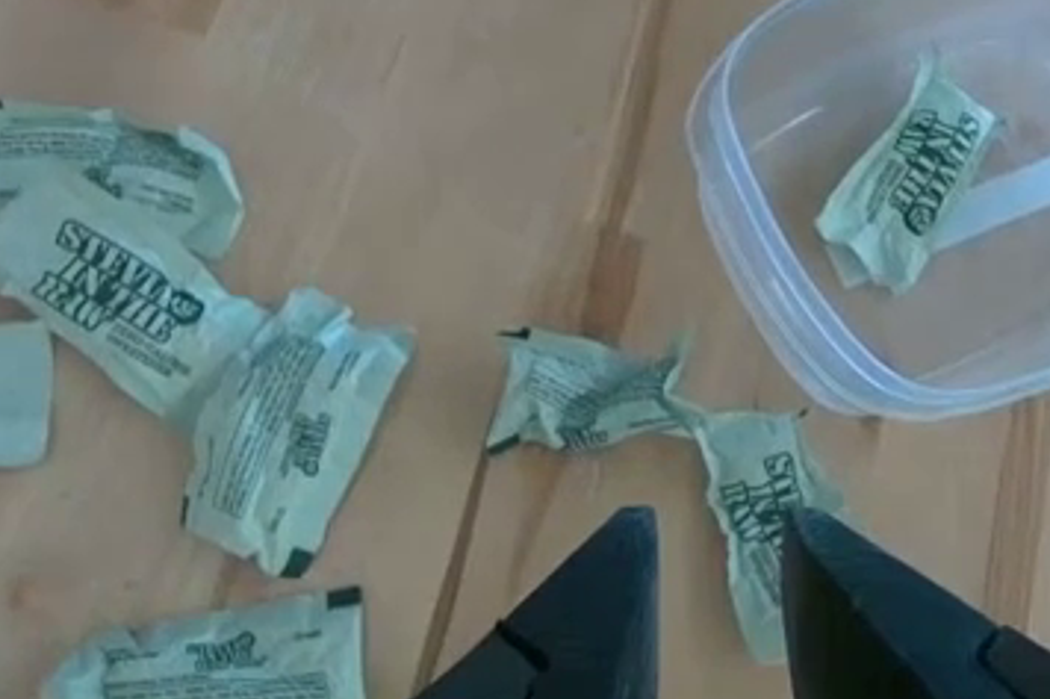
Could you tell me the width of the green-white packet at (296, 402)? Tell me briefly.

Roughly 1.2 inches.

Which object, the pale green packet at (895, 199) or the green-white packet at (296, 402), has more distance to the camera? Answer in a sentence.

That would be the pale green packet.

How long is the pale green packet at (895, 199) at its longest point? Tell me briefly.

Approximately 2.2 inches.

